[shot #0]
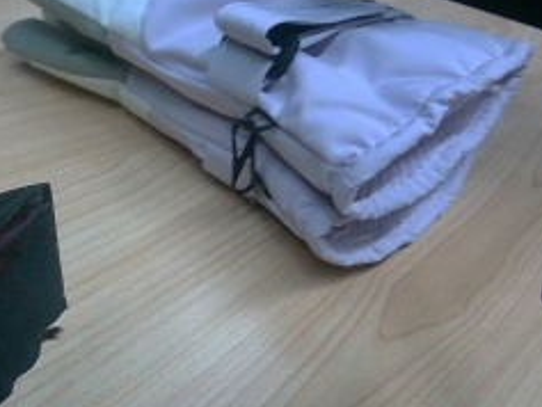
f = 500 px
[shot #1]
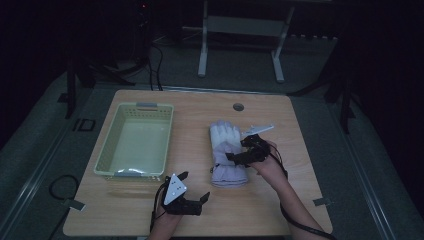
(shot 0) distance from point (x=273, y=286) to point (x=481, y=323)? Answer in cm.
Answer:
7.0 cm.
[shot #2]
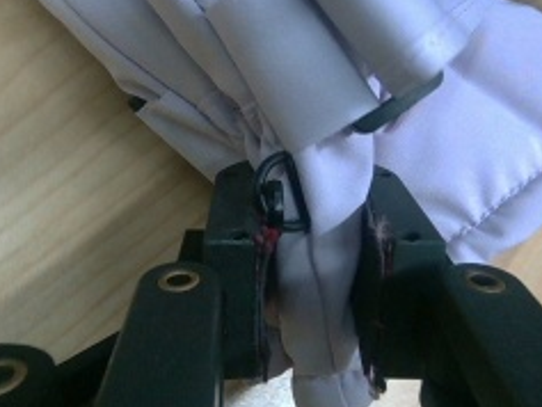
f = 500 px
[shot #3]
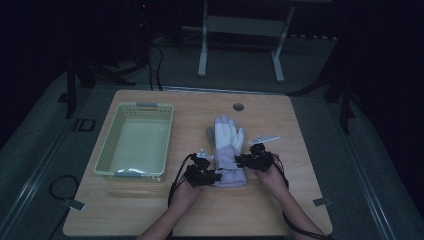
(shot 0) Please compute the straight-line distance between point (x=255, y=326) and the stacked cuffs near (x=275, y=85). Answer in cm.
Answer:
7.8 cm.
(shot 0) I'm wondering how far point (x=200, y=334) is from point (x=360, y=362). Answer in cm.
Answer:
4.8 cm.
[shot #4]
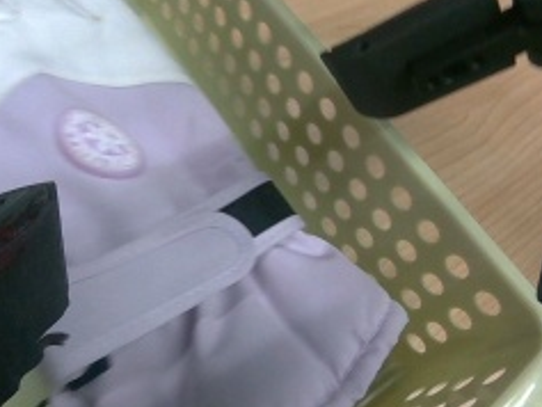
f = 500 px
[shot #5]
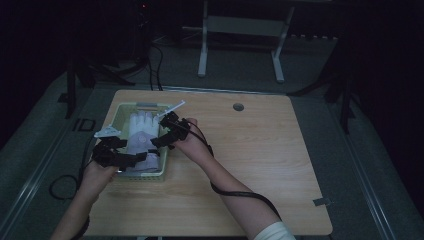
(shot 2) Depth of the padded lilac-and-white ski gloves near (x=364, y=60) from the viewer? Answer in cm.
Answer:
7.8 cm.
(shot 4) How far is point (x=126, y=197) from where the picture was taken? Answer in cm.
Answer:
15.1 cm.
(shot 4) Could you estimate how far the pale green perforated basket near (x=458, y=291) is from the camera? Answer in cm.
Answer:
17.8 cm.
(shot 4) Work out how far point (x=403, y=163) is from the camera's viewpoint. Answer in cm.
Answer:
17.8 cm.
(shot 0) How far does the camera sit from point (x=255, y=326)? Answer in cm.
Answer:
15.5 cm.
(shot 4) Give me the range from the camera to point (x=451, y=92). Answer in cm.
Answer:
11.6 cm.
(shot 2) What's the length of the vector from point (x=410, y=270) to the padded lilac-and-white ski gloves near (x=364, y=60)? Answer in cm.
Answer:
3.3 cm.
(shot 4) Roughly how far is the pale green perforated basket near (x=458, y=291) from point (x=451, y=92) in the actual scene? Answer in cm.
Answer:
8.7 cm.
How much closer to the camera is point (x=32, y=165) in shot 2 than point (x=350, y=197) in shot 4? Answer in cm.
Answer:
8.4 cm.
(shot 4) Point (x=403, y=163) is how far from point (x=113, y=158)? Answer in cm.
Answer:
10.0 cm.
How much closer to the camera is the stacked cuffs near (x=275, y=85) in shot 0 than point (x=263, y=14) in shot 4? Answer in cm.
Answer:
3.9 cm.
